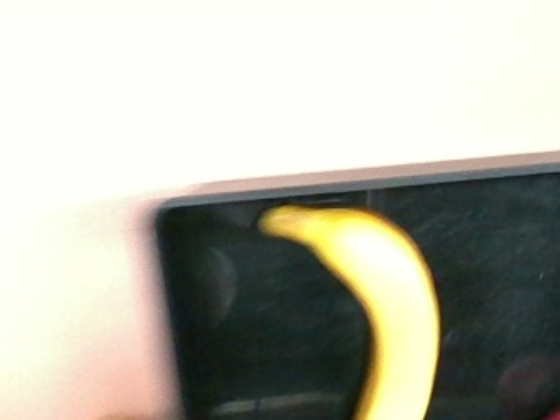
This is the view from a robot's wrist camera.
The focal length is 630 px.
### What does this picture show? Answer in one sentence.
A yellow banana is seen against a dark, flat object with a greyish edge, with a bright, pale area around it.

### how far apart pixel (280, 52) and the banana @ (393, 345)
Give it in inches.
6.9 inches

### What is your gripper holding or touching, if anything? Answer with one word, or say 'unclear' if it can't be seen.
Unclear

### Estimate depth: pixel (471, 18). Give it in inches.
14.1 inches

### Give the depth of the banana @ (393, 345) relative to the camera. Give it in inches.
13.9 inches

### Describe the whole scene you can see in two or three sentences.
A curved yellow banana, cut off by the bottom of the view, lies over a dark, flat object with a rounded corner and a thin grey edge. The area above and to the left is very bright and nearly white. There is a hint of red in the lower right corner, and the image is somewhat blurry.

